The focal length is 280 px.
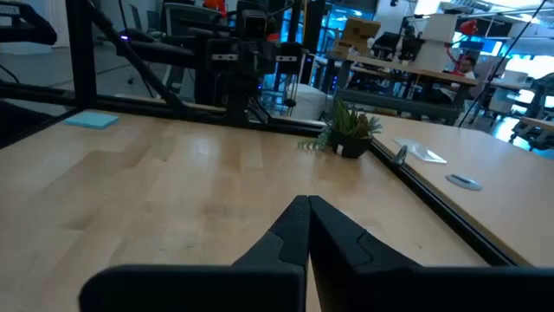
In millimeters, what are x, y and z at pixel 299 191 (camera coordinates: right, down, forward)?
(33, 59, 478)

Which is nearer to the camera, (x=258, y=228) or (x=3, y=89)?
(x=258, y=228)

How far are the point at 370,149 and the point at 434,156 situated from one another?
20.7 cm

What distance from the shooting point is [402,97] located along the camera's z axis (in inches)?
105.71

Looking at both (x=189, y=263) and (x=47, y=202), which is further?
(x=47, y=202)

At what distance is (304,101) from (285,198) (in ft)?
7.022

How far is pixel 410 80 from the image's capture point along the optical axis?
9.129 feet

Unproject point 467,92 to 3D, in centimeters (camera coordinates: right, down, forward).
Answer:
(165.8, -57.0, 245.1)

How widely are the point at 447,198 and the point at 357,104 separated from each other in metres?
2.133

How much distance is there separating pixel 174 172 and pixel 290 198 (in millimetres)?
198

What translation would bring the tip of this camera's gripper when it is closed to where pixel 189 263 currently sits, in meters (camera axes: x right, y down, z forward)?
(-0.105, 0.093, 0.183)

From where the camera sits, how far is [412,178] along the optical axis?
22.73 inches

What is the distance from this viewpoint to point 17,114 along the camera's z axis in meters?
0.591

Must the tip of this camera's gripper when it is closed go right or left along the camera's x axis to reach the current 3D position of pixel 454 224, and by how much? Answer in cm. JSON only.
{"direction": "right", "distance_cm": 27.3}

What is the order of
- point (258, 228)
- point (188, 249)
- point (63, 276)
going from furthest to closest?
point (258, 228)
point (188, 249)
point (63, 276)

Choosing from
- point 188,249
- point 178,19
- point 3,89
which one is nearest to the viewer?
point 188,249

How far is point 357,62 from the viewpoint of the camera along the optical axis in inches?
97.49

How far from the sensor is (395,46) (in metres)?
2.431

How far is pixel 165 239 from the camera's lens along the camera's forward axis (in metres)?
0.320

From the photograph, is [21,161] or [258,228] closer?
[258,228]

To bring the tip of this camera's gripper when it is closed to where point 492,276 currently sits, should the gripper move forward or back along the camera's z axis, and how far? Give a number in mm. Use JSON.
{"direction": "back", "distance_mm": 75}

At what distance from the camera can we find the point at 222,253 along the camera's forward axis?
0.315 metres

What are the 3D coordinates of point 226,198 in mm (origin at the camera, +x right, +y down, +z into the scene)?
(-79, 62, 420)

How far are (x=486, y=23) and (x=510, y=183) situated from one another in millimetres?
5232

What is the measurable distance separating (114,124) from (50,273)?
42.7 cm

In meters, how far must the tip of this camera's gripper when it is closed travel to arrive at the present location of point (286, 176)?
0.414

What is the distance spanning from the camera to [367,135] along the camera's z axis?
0.638m
